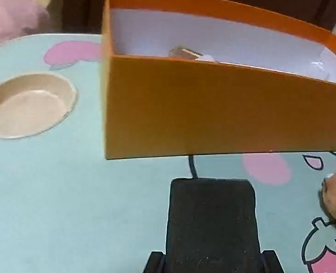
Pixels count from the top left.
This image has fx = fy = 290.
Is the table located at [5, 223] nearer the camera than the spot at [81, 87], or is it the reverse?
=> table located at [5, 223]
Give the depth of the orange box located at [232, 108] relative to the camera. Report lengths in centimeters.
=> 15.8
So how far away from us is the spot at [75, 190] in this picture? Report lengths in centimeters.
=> 14.7
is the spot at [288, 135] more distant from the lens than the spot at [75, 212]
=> yes
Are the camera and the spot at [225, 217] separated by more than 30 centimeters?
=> no
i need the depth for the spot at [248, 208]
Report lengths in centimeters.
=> 11.7
